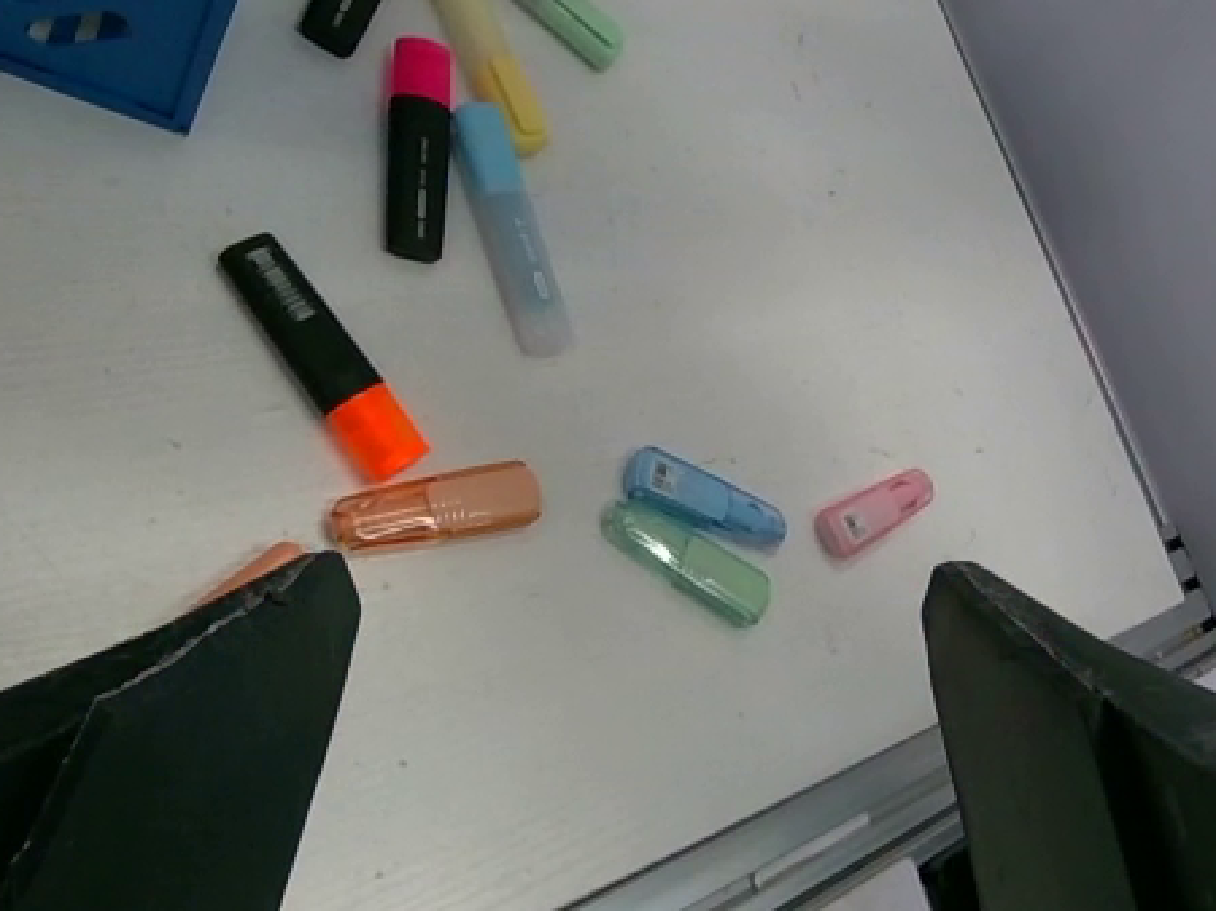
> How far should the green marker at column 686, row 564 move left/right, up/down and forward/back, in the camera's frame, to reach where the pink marker at column 874, row 508 is?
A) right by 10 cm, up by 2 cm and forward by 7 cm
B) left by 10 cm, down by 2 cm and forward by 7 cm
C) right by 10 cm, down by 2 cm and forward by 7 cm
D) left by 10 cm, up by 2 cm and forward by 7 cm
A) right by 10 cm, up by 2 cm and forward by 7 cm
> the spot where the green marker at column 686, row 564 is: what camera-relative move (left/right, up/down, forward/back) gets the peach marker at column 430, row 508 there?
A) right by 10 cm, up by 3 cm and forward by 6 cm
B) left by 10 cm, up by 3 cm and forward by 6 cm
C) right by 10 cm, down by 3 cm and forward by 6 cm
D) left by 10 cm, down by 3 cm and forward by 6 cm
C) right by 10 cm, down by 3 cm and forward by 6 cm
> To get to the orange-capped marker at column 322, row 359 in this view, which way must the pink marker at column 874, row 508 slide, left or right?
A) left
B) right
A) left
> The blue marker at column 699, row 497 is the destination. Which way should the peach marker at column 430, row 508 be pushed: left or right?
A) right
B) left
A) right
> On the screen, to get to the orange-capped marker at column 322, row 359, which vertical direction does the blue marker at column 699, row 497 need to take?
A) down
B) up
B) up
